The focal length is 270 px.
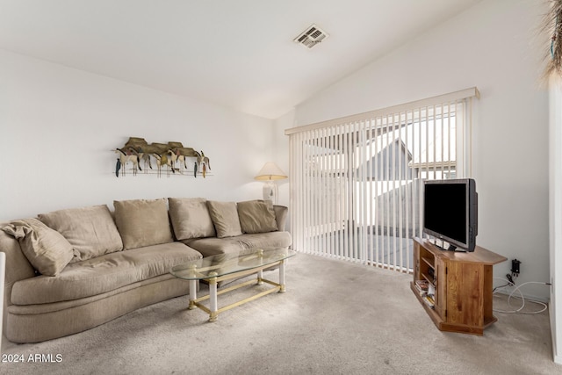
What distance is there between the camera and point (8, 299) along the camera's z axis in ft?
6.17

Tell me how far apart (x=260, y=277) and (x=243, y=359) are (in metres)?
1.24

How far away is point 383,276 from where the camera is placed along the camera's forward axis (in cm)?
317

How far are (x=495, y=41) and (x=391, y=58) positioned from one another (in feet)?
3.71

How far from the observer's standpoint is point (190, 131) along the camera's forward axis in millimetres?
3908

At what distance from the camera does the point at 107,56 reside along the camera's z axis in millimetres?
2773

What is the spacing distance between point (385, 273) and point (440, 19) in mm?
3086

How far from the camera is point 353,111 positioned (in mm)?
3975

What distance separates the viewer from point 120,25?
2.42m

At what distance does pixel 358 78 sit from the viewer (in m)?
3.94

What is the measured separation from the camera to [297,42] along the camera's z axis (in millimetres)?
3088

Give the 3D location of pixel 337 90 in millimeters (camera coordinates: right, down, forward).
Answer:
(880, -1502, 4180)

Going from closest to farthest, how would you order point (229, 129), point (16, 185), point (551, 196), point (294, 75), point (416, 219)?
point (551, 196) < point (16, 185) < point (416, 219) < point (294, 75) < point (229, 129)

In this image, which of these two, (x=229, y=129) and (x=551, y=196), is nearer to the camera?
(x=551, y=196)

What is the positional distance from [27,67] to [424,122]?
4216mm

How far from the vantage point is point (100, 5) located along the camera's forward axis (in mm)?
2186

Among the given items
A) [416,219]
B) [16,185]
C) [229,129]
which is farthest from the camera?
[229,129]

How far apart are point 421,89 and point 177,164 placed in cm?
333

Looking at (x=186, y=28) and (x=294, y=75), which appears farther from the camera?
(x=294, y=75)

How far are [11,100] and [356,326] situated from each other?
12.0 ft

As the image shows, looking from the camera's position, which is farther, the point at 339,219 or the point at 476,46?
the point at 339,219

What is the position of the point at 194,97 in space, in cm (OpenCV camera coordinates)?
(-127, -131, 393)

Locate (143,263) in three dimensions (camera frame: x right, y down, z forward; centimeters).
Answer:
(-120, 67, 235)
